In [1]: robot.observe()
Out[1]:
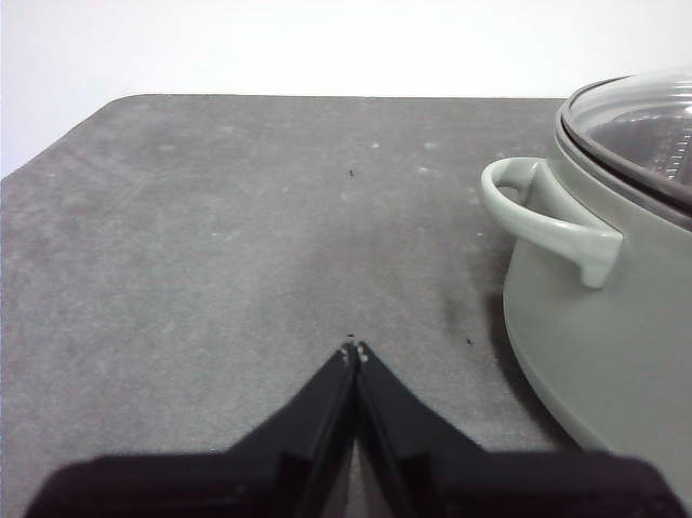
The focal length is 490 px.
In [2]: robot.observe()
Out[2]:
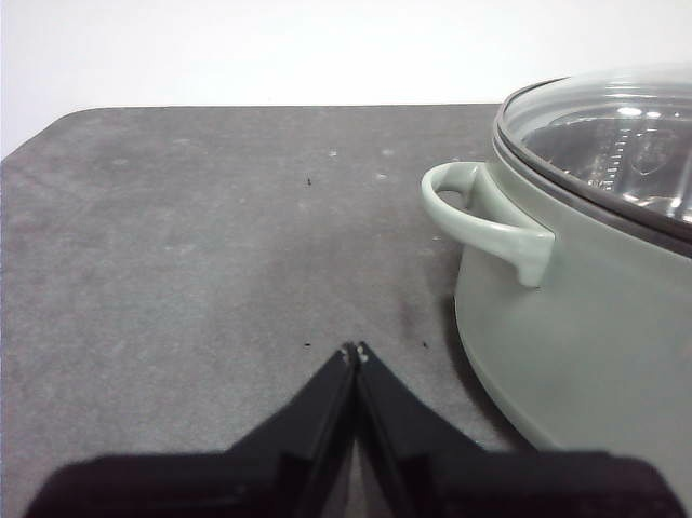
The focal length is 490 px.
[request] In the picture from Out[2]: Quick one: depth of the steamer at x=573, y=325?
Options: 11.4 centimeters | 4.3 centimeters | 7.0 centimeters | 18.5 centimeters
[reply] 18.5 centimeters
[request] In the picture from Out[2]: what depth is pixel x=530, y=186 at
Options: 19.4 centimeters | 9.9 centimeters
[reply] 19.4 centimeters
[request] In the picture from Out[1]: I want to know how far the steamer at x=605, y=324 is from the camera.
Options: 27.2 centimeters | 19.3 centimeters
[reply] 19.3 centimeters
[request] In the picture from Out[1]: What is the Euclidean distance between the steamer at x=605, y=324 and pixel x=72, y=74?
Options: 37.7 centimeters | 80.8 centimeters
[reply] 80.8 centimeters
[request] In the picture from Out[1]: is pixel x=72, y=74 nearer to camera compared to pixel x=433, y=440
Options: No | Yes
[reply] No
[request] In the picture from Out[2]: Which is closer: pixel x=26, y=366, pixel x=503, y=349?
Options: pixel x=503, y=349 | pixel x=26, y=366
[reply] pixel x=503, y=349
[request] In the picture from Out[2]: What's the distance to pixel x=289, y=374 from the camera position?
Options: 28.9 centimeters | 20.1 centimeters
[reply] 28.9 centimeters
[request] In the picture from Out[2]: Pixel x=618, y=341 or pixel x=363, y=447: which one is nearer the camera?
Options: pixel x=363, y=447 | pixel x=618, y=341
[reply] pixel x=363, y=447
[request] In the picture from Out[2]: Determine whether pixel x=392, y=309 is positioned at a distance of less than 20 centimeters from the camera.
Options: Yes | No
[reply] No
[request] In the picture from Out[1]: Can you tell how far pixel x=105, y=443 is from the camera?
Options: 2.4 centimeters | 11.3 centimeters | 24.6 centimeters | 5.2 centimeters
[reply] 24.6 centimeters
